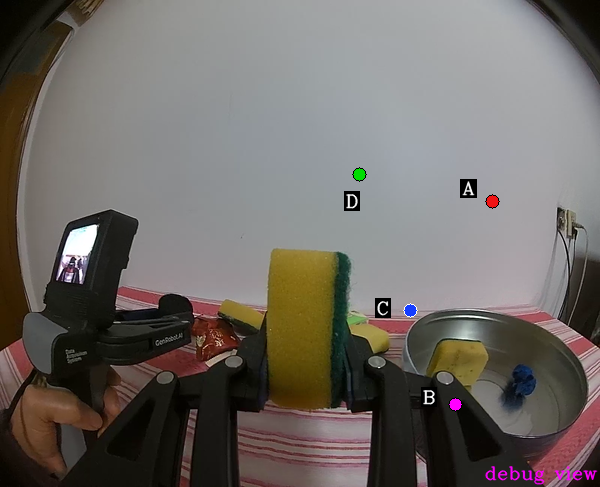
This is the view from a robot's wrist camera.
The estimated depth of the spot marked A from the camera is 369 mm.
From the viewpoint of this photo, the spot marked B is 52 mm away.
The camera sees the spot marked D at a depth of 399 mm.
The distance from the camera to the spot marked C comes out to 445 mm.
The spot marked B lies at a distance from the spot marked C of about 437 mm.
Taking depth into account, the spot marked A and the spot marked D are 311 mm apart.
